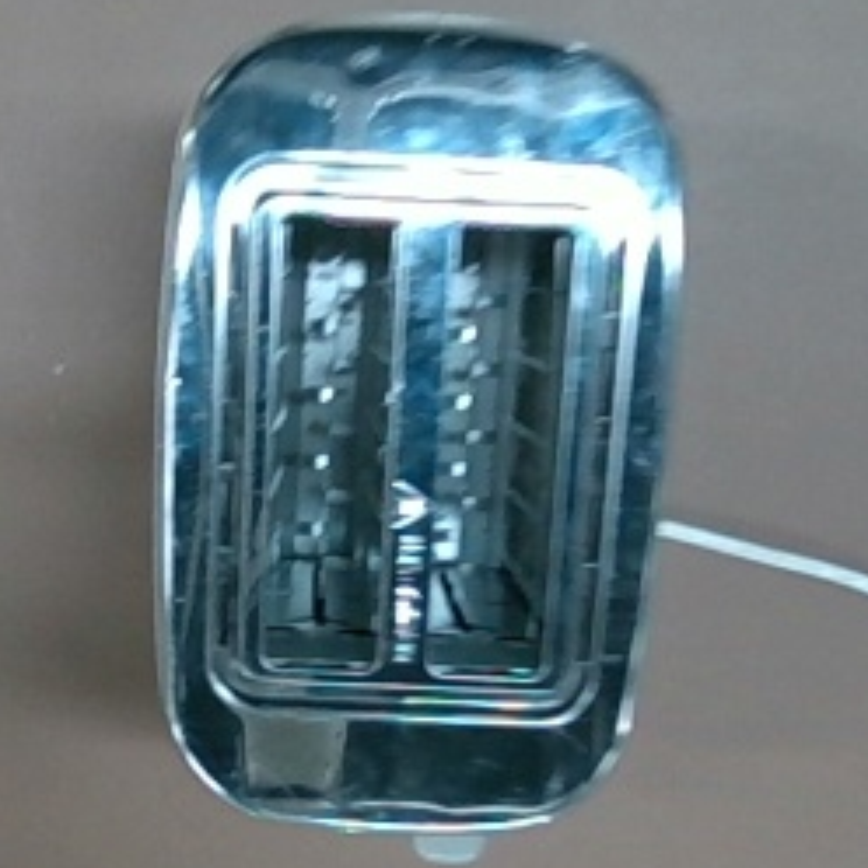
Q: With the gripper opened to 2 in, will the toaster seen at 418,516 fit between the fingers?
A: nope
